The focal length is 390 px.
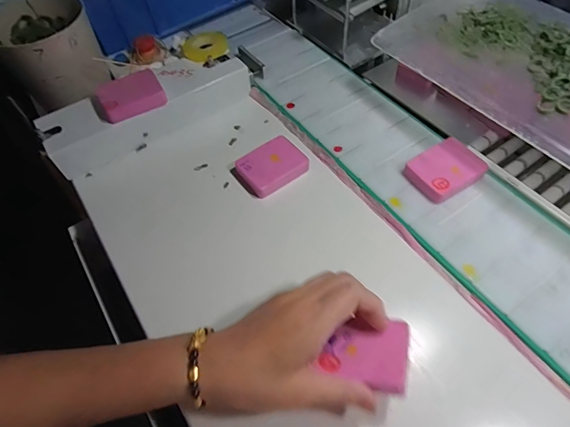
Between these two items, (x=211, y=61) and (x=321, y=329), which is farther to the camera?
(x=211, y=61)

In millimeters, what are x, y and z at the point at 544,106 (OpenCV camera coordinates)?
(228, -94, 340)

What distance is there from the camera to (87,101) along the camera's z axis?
46.5cm

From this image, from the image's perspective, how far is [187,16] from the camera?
634 mm

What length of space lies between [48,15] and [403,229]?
51.9 cm

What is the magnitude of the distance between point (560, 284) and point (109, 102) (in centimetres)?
48.7

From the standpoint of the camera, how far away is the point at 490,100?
0.36m

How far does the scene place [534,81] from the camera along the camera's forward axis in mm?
359

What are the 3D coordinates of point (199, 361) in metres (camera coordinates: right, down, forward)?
(-0.059, 0.102, 0.265)

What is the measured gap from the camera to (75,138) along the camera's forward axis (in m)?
0.44

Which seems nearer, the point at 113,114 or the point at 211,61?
the point at 113,114

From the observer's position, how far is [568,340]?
0.32 m

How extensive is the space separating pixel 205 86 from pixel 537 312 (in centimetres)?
42.5

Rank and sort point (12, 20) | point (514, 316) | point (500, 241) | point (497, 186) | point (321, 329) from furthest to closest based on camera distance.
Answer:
point (12, 20) → point (497, 186) → point (500, 241) → point (514, 316) → point (321, 329)

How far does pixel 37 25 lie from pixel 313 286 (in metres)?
0.50

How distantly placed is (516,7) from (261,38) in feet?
1.12

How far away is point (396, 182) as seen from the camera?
0.42 m

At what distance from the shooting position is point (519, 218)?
1.265 ft

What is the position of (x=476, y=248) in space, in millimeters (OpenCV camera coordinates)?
(184, 33, 372)

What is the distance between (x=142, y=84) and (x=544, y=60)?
423 millimetres

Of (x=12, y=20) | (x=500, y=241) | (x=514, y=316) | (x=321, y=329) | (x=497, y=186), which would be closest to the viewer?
(x=321, y=329)

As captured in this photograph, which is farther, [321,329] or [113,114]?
[113,114]

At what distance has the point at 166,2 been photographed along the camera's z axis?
0.59 m
